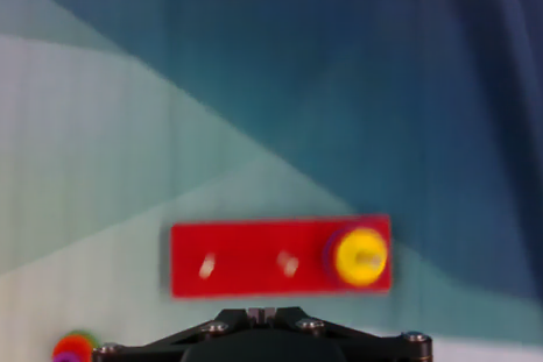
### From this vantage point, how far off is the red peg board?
428 mm

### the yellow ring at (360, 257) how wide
41 mm

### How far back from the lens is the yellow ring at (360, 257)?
403 mm

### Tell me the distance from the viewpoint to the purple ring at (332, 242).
420 mm

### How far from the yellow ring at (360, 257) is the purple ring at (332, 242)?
27 mm

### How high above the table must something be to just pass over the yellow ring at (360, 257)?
43 mm

